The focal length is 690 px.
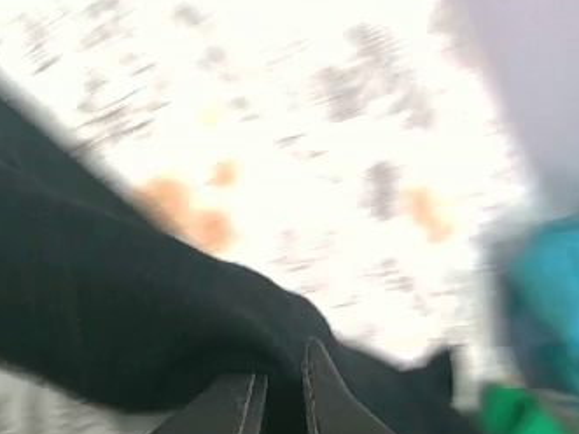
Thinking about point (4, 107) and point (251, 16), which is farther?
point (251, 16)

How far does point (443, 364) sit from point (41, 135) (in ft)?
1.486

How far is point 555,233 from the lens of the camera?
77.8 cm

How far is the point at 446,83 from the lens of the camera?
2.291 feet

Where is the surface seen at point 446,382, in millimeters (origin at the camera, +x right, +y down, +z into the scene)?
(149, 157, 641)

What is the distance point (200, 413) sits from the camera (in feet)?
0.318

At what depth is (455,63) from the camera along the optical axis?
71.4cm

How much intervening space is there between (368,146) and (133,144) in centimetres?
24.2

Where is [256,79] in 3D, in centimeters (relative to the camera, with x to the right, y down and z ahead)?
(-2.3, -9.5, 48.7)

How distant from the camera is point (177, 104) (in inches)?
16.99

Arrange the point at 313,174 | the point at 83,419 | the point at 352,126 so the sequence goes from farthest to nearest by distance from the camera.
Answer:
the point at 352,126 → the point at 313,174 → the point at 83,419

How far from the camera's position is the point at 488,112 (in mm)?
767

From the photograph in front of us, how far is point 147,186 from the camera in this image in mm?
409

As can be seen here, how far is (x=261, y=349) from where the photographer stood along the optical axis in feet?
0.474

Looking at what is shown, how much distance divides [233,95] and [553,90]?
0.413 meters

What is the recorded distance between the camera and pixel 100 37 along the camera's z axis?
392mm

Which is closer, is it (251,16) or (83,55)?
(83,55)

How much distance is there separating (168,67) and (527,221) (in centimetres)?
55.5

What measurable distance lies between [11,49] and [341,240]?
0.950 ft

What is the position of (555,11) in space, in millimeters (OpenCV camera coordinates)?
(251, -193, 660)

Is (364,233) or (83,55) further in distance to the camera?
(364,233)

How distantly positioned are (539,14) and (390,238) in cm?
26.8

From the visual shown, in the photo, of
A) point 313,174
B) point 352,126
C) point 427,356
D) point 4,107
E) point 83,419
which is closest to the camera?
point 4,107
